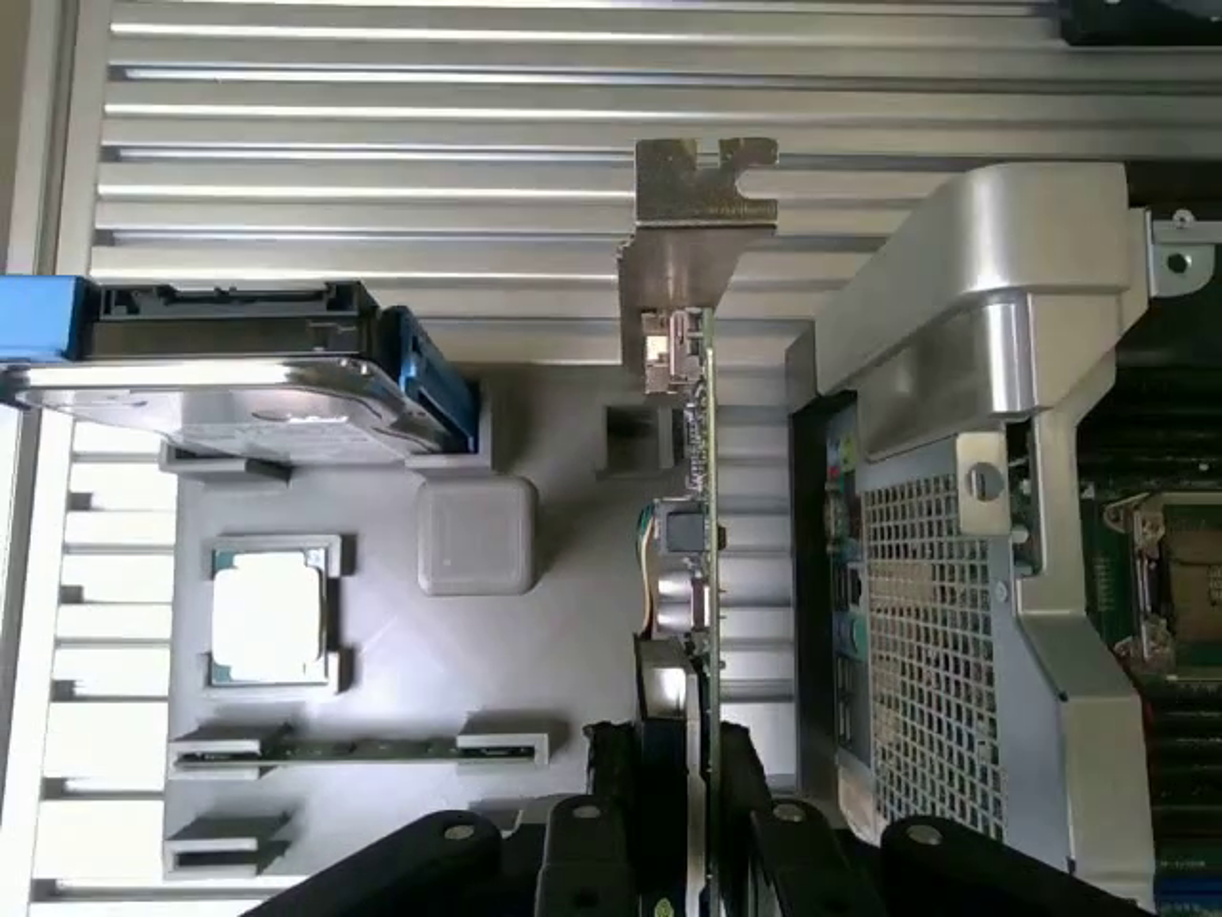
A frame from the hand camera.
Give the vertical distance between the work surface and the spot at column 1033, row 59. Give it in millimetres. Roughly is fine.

0

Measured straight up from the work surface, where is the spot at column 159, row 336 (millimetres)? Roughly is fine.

154

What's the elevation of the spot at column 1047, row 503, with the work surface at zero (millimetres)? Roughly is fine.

152

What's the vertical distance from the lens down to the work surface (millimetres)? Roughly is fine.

326

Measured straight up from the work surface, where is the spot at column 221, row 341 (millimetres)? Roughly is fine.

154

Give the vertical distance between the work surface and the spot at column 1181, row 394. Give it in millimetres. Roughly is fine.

20

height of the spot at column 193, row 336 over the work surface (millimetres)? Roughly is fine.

154

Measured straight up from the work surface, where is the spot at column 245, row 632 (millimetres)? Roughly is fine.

18

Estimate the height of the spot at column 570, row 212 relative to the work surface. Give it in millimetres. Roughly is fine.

0

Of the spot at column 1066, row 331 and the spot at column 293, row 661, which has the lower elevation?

spot at column 293, row 661

